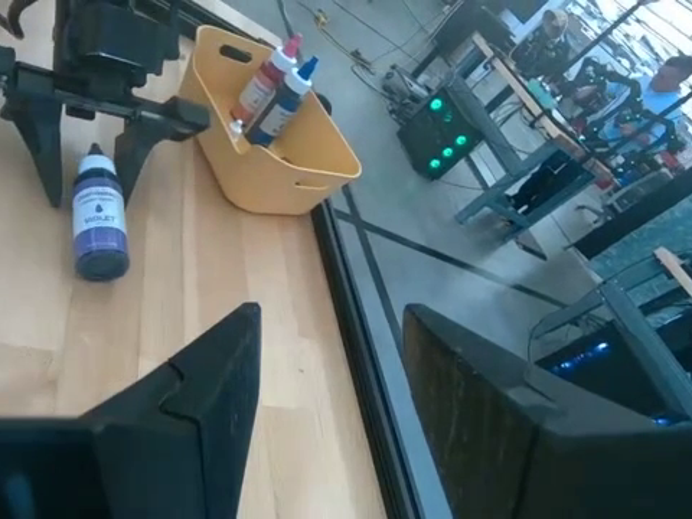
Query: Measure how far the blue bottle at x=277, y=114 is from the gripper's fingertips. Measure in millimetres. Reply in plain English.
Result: The distance separating the blue bottle at x=277, y=114 from the fingertips is 432 millimeters.
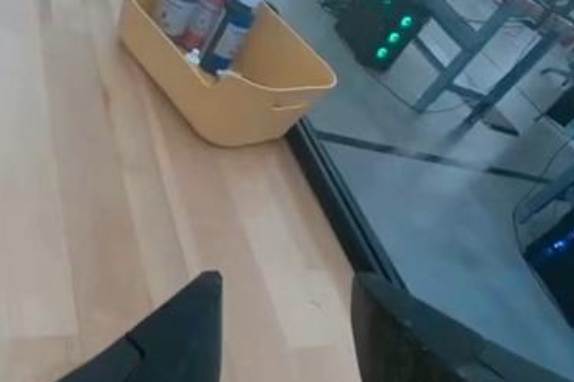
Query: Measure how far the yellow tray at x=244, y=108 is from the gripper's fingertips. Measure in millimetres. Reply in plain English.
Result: The distance separating the yellow tray from the fingertips is 345 millimeters.
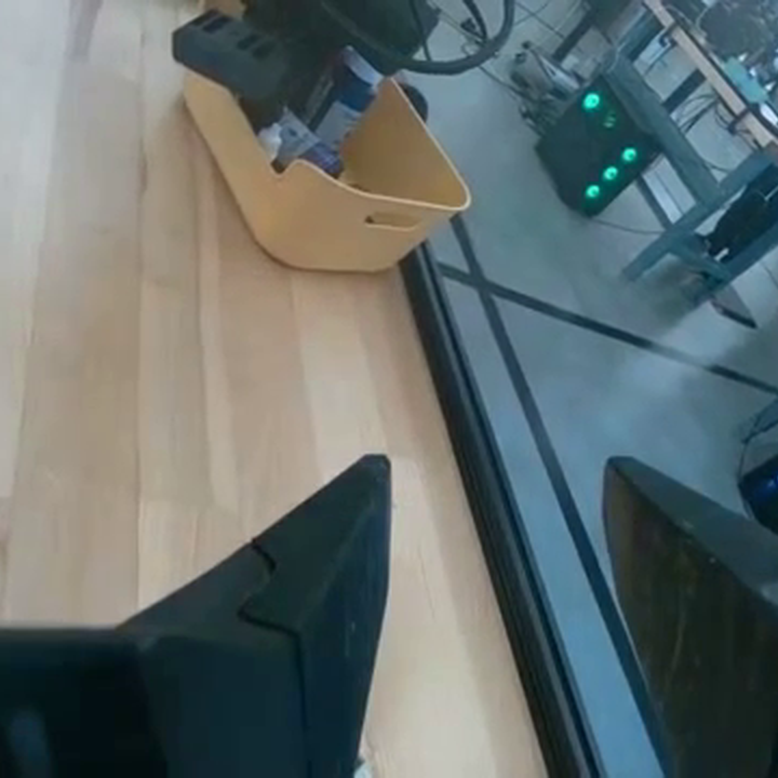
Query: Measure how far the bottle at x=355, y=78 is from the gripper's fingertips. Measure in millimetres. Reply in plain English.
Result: The distance separating the bottle at x=355, y=78 from the fingertips is 437 millimeters.
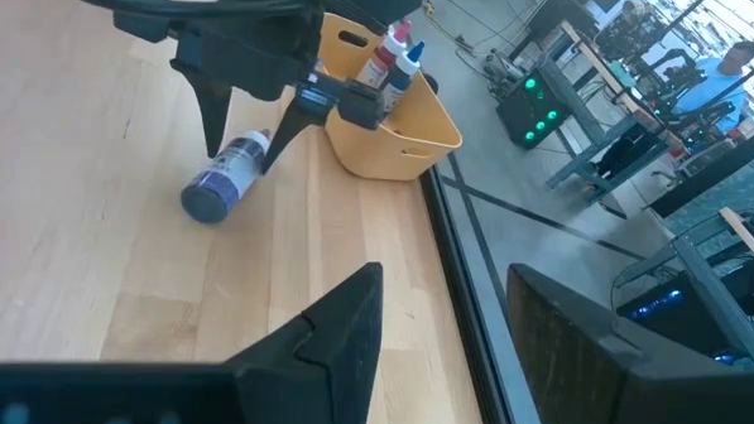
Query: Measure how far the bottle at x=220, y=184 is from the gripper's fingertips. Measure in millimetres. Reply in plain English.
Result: The distance separating the bottle at x=220, y=184 from the fingertips is 231 millimeters.
